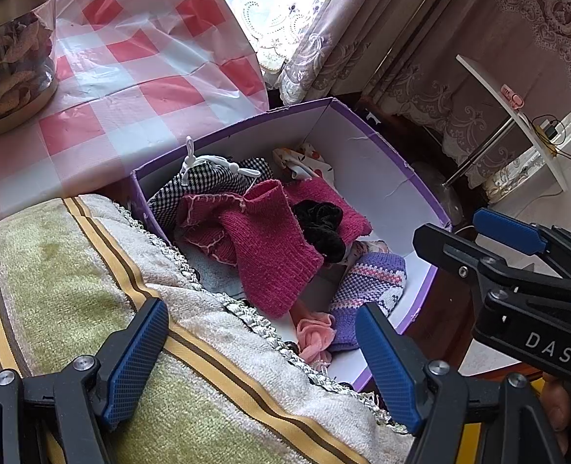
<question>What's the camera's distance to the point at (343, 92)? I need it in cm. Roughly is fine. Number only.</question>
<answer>149</answer>
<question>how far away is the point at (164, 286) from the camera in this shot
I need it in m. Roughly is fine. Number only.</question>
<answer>0.13</answer>
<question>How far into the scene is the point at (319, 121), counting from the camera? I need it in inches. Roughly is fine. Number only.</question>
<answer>16</answer>
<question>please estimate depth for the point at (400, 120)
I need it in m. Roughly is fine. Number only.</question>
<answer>1.74</answer>
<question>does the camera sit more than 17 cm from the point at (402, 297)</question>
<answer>Yep</answer>
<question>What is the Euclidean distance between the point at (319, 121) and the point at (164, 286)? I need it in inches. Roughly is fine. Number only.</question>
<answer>14</answer>
